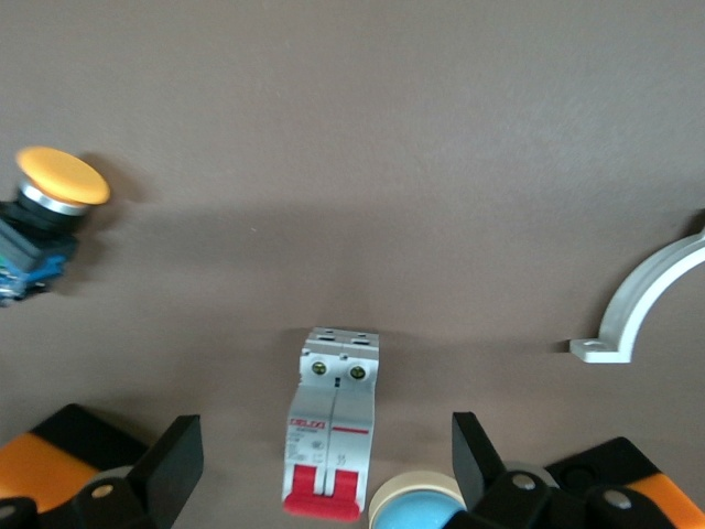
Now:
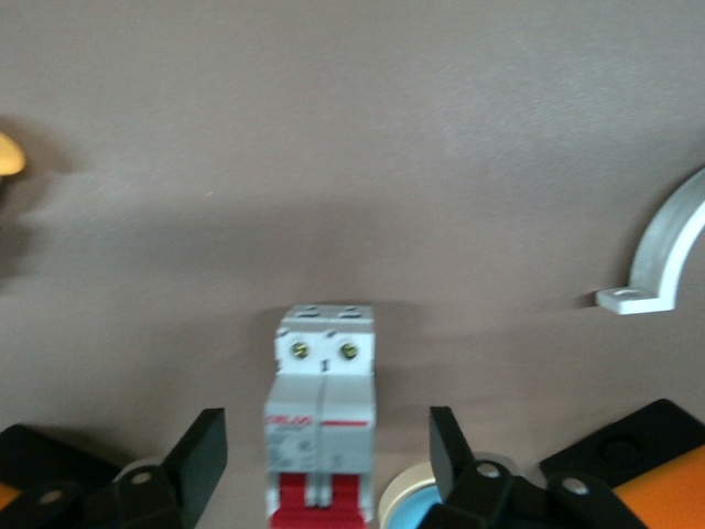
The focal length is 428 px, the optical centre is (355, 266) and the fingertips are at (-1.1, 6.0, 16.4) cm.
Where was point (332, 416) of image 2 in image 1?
[341, 423]
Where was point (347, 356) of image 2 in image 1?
[356, 376]
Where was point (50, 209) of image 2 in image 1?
[122, 230]
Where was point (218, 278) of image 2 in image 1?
[254, 298]
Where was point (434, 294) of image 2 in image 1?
[432, 329]
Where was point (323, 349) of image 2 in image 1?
[337, 369]
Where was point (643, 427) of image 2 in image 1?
[600, 459]
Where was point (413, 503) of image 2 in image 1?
[401, 503]
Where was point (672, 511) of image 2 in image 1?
out of view
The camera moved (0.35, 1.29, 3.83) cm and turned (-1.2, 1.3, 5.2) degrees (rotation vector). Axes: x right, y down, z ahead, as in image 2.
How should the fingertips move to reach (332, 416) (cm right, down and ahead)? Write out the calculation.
Same point in image 1: (341, 423)
Lens distortion: small
Without the rotation = (341, 423) rotated by (1.2, -1.3, -5.2) degrees = (345, 414)
Disparity in x = 345 - 332 = 13 px
Pixels from centre = 345 - 355 = -10 px
Depth = (focal length · move right - pixels from centre · move ahead) / disparity = (428 · 0.35 - (-10) · 3.83) / 13 = (149.8 - (-38.3)) / 13 = 188.1 / 13 = 14.5 cm
Right of the camera = (x - centre x) · depth / focal length = (332 - 355) · 14.5 / 428 = -0.8 cm
Down from the camera = (y - centre y) · depth / focal length = (416 - 266) · 14.5 / 428 = 5.1 cm
From the fingertips = (right, down, depth) - fingertips = (-0.8, 5.1, 14.5) - (-1.1, 6.0, 16.4) = (0.3, -0.9, -1.9) cm
Would closing now pinch that exact spot? maybe
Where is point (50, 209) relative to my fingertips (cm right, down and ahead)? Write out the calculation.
Same point in image 1: (122, 230)
Lens distortion: small
Without the rotation = (122, 230) rotated by (1.2, -1.3, -5.2) degrees = (106, 242)
Disparity in x = 106 - 50 = 56 px
Pixels from centre = 106 - 355 = -249 px
Depth = (focal length · move right - pixels from centre · move ahead) / disparity = (428 · 0.35 - (-249) · 3.83) / 56 = (149.8 - (-953.67)) / 56 = 1103.47 / 56 = 19.7 cm
Right of the camera ≈ -14.3 cm
Down from the camera ≈ -2.6 cm
From the fingertips = (right, down, depth) - fingertips = (-14.3, -2.6, 19.7) - (-1.1, 6.0, 16.4) = (-13.2, -8.6, 3.3) cm
Would closing now pinch that exact spot? no
